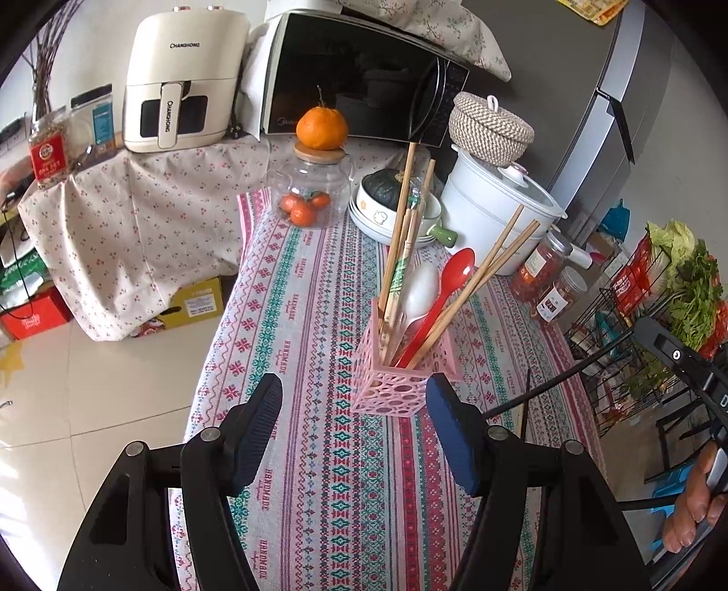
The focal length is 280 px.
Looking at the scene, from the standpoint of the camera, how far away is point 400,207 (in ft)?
0.66

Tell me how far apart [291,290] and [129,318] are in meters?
0.40

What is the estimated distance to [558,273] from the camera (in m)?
0.42

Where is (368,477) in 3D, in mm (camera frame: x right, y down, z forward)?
(13, 166, 235)

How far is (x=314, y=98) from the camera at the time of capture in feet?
1.33

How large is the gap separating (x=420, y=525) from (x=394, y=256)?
0.26 meters

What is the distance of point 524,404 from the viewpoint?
329 millimetres

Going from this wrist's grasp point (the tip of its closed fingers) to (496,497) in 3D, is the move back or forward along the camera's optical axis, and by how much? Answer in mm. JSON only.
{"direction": "back", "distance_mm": 81}

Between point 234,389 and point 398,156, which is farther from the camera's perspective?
point 398,156

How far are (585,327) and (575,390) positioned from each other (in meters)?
0.30

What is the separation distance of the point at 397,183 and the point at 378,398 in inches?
13.39

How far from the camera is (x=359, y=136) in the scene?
523 mm

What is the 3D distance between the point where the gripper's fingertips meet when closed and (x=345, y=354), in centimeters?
19.5

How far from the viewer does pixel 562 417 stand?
12.77 inches

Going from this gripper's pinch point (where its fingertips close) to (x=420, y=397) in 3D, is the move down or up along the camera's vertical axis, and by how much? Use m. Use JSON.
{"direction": "down", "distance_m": 0.050}

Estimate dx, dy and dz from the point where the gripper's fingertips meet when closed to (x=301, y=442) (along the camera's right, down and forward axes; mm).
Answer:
(-52, 96, 113)

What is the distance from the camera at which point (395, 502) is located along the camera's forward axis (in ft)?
0.73

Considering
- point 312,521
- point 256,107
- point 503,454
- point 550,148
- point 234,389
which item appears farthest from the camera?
point 550,148

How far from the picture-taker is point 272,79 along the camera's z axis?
337 mm

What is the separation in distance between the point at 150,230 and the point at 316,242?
369mm

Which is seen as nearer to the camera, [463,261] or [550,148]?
[463,261]

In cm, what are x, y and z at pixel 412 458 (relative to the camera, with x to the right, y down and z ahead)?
(6.0, 15.8, 25.7)

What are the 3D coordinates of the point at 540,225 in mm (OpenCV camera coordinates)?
(325, -142, 397)

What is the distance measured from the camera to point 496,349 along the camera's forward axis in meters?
0.39

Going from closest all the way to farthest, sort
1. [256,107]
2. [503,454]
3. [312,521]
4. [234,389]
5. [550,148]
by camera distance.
[503,454], [312,521], [234,389], [256,107], [550,148]

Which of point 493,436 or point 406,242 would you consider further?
point 406,242

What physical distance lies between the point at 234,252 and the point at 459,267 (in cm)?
54.6
